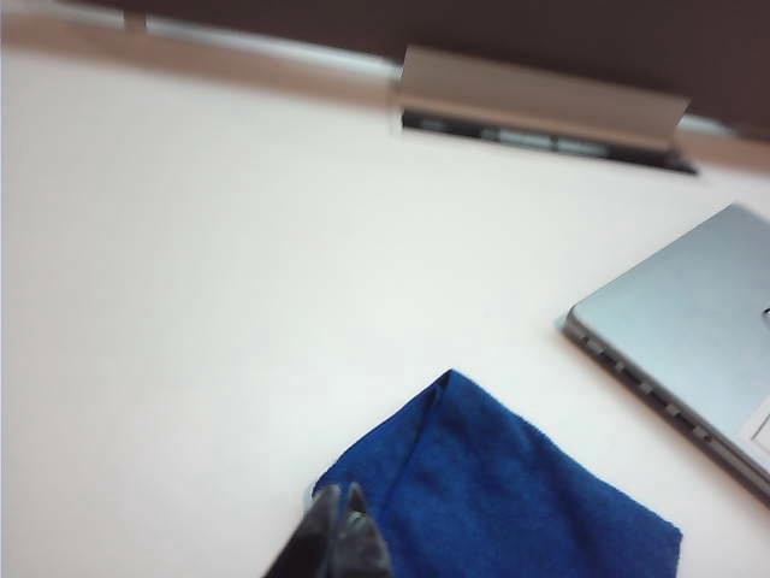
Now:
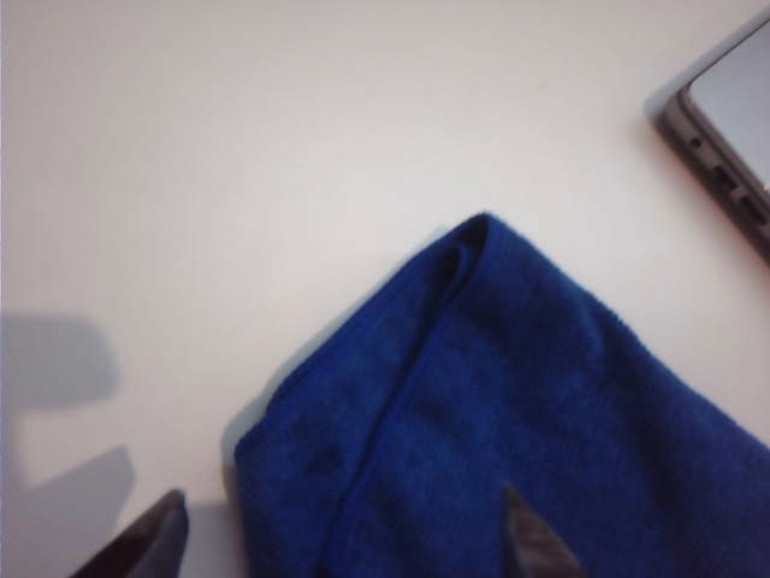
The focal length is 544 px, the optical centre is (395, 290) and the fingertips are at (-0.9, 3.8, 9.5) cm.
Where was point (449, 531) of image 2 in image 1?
[437, 544]
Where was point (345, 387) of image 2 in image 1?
[373, 461]
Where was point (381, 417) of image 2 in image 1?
[395, 483]
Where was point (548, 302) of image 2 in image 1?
[490, 416]
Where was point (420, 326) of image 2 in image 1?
[417, 434]
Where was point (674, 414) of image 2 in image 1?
[582, 486]
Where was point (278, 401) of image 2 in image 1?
[335, 464]
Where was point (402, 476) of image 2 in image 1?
[408, 513]
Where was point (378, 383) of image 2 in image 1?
[393, 464]
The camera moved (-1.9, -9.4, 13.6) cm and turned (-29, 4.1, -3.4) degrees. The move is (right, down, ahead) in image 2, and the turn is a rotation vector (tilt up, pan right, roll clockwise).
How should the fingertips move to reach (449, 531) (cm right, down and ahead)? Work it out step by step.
Same point in image 1: (437, 544)
Lens distortion: small
Without the rotation = (437, 544) rotated by (29, -4.1, 3.4) degrees = (389, 253)
Disparity in y = 253 - 531 = -278 px
Pixels from centre = 253 - 290 = -37 px
Depth = (focal length * move down - pixels from centre * move ahead) / disparity = (544 * (-9.4) - (-37) * 13.6) / (-278) = (-5113.6 - (-503.2)) / (-278) = -4610.4 / (-278) = 16.6 cm
Right of the camera = (x - centre x) * depth / focal length = (449 - 395) * 16.6 / 544 = 1.6 cm
Down from the camera = (y - centre y) * depth / focal length = (531 - 290) * 16.6 / 544 = 7.4 cm
From the fingertips = (right, down, depth) - fingertips = (1.6, 7.4, 16.6) - (-0.9, 3.8, 9.5) = (2.5, 3.6, 7.1) cm
Would closing now pinch that exact spot? no
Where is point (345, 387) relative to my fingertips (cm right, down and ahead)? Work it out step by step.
Same point in image 1: (373, 461)
Lens distortion: small
Without the rotation = (373, 461) rotated by (29, -4.1, 3.4) degrees = (332, 176)
Disparity in y = 176 - 387 = -211 px
Pixels from centre = 176 - 290 = -114 px
Depth = (focal length * move down - pixels from centre * move ahead) / disparity = (544 * (-9.4) - (-114) * 13.6) / (-211) = (-5113.6 - (-1550.4)) / (-211) = -3563.2 / (-211) = 16.9 cm
Right of the camera = (x - centre x) * depth / focal length = (345 - 395) * 16.9 / 544 = -1.6 cm
Down from the camera = (y - centre y) * depth / focal length = (387 - 290) * 16.9 / 544 = 3.0 cm
From the fingertips = (right, down, depth) - fingertips = (-1.6, 3.0, 16.9) - (-0.9, 3.8, 9.5) = (-0.7, -0.8, 7.4) cm
Would closing now pinch that exact spot? no
